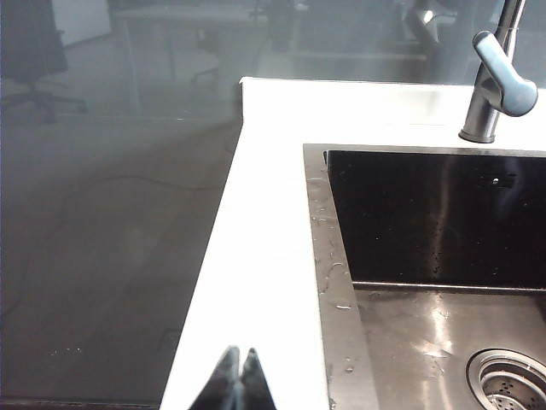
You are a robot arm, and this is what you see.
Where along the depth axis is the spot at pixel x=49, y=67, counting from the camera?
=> Roughly 56.9 cm from the viewpoint.
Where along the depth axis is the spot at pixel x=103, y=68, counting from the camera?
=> Roughly 57.2 cm from the viewpoint.
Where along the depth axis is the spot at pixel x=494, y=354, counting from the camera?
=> Roughly 47.0 cm from the viewpoint.
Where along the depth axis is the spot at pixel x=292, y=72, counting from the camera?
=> Roughly 58.3 cm from the viewpoint.
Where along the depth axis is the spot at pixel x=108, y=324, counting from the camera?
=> Roughly 82.4 cm from the viewpoint.
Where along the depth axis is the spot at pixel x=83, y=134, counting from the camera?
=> Roughly 62.1 cm from the viewpoint.
